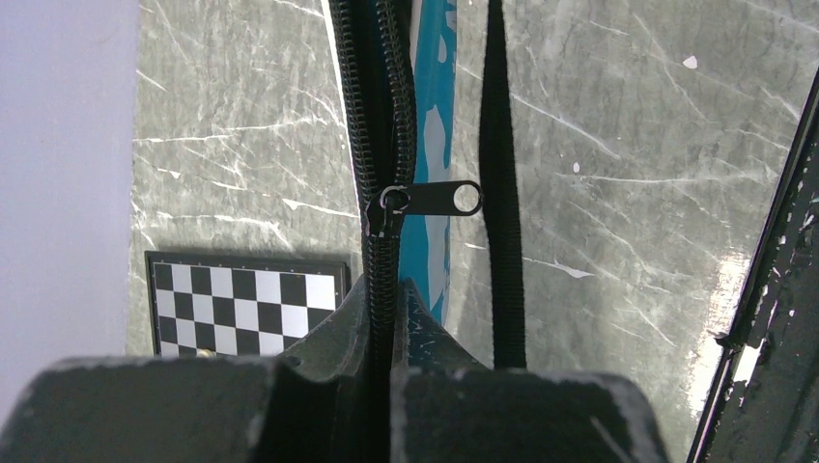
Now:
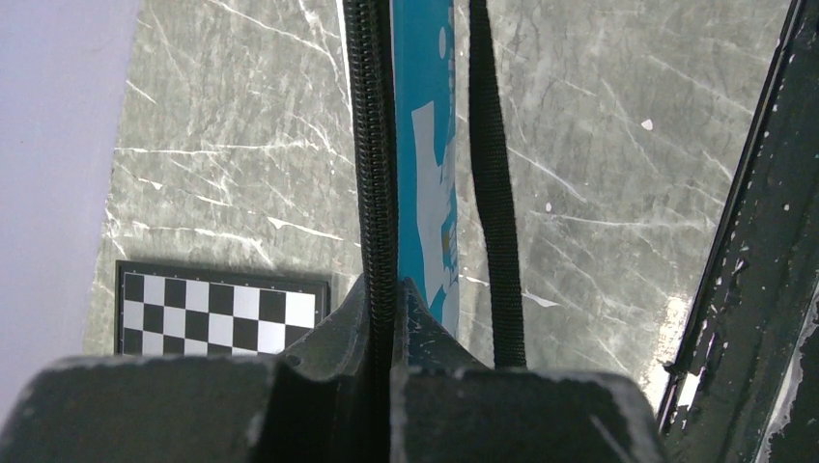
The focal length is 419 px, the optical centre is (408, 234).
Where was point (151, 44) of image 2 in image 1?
[155, 30]
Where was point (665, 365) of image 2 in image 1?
[718, 337]
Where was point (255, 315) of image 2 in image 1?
[277, 299]
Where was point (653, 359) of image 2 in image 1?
[703, 330]
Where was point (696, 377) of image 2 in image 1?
[755, 350]
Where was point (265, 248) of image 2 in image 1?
[282, 230]
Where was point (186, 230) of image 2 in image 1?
[207, 217]
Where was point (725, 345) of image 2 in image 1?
[791, 313]
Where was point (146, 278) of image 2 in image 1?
[173, 267]
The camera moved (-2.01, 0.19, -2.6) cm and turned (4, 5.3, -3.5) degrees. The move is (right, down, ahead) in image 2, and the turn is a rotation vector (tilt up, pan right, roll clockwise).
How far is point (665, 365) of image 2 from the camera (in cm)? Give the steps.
Match in image 1: (718, 337)
Lens distortion: small
With the camera's turn undone = (718, 337) rotated by (-4, -5.3, 3.5) degrees = (660, 378)
Disparity in y = 378 - 365 = 13 px
Pixels from centre = 378 - 234 = 144 px
Depth = (focal length · move down - pixels from centre · move ahead) / disparity = (419 · 0.19 - 144 · (-2.6)) / 13 = (79.61 - (-374.4)) / 13 = 454.01 / 13 = 34.9 cm
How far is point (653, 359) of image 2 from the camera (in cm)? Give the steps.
Match in image 1: (703, 330)
Lens distortion: small
With the camera's turn undone = (703, 330) rotated by (-4, -5.3, 3.5) degrees = (647, 371)
Disparity in y = 371 - 359 = 12 px
Pixels from centre = 371 - 234 = 137 px
Depth = (focal length · move down - pixels from centre · move ahead) / disparity = (419 · 0.19 - 137 · (-2.6)) / 12 = (79.61 - (-356.2)) / 12 = 435.81 / 12 = 36.3 cm
